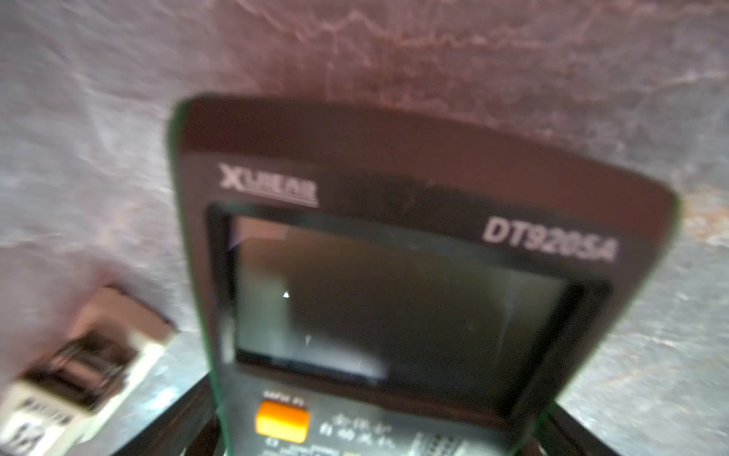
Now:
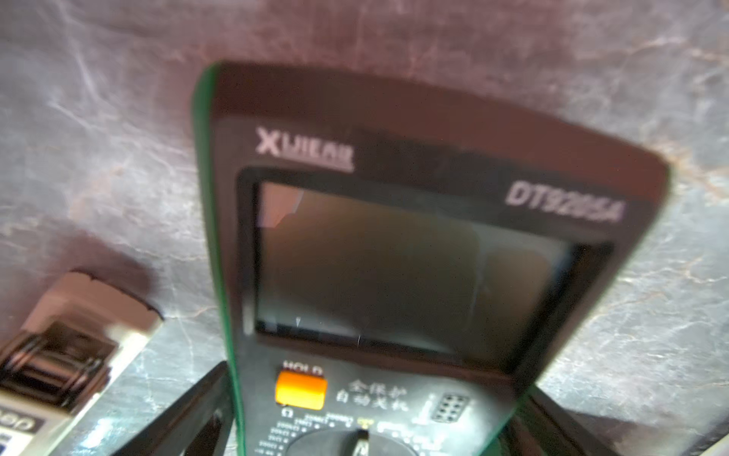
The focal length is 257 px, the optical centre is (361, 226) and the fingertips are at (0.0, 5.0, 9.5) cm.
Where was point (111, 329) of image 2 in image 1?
[134, 338]
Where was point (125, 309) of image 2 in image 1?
[145, 322]
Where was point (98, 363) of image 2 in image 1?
[119, 369]
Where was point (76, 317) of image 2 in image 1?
[108, 326]
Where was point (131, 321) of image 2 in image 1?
[149, 332]
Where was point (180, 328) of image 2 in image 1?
[192, 340]
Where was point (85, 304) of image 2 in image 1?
[114, 316]
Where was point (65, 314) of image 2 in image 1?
[100, 323]
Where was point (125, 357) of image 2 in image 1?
[146, 362]
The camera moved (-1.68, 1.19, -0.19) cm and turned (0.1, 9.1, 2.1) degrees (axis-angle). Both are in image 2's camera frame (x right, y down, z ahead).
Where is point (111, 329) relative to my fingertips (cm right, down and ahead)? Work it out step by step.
Match in image 1: (134, 338)
Lens distortion: small
Corrected for the turn = (134, 338) rotated by (-0.1, -9.1, -2.1) degrees = (54, 369)
Shift in x = 54 - 111 = -57 px
Pixels from centre = 54 - 361 = -307 px
Depth = (focal length * move right - pixels from centre * move ahead) / shift = (257 * (-1.68) - (-307) * (-0.19)) / (-57) = (-431.76 - 58.33) / (-57) = -490.09 / (-57) = 8.6 cm
Right of the camera: about -8.4 cm
Down from the camera: about 3.3 cm
From the fingertips = (right, down, depth) - fingertips = (-8.4, 3.3, 8.6) - (0.0, 5.0, 9.5) = (-8.4, -1.7, -0.9) cm
If I closed now, would that point be between the fingertips? no
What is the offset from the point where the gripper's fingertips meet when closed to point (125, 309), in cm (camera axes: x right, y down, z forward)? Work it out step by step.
Match in image 1: (145, 322)
Lens distortion: small
Corrected for the turn = (145, 322) rotated by (-0.1, -9.1, -2.1) degrees = (68, 349)
Shift in x = 68 - 125 = -57 px
Pixels from centre = 68 - 361 = -293 px
Depth = (focal length * move right - pixels from centre * move ahead) / shift = (257 * (-1.68) - (-293) * (-0.19)) / (-57) = (-431.76 - 55.67) / (-57) = -487.43 / (-57) = 8.6 cm
Right of the camera: about -7.9 cm
Down from the camera: about 2.6 cm
From the fingertips = (right, down, depth) - fingertips = (-7.9, 2.6, 8.6) - (0.0, 5.0, 9.5) = (-7.9, -2.4, -0.9) cm
If I closed now, would that point be between the fingertips? no
